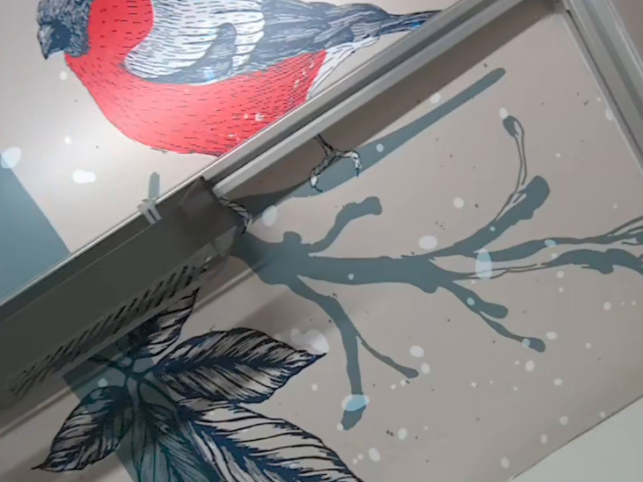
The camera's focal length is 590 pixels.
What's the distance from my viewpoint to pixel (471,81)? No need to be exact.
0.61 meters.
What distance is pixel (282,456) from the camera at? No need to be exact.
Close to 0.67 meters.
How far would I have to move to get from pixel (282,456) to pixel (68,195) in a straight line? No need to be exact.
Roughly 0.35 meters in a straight line.
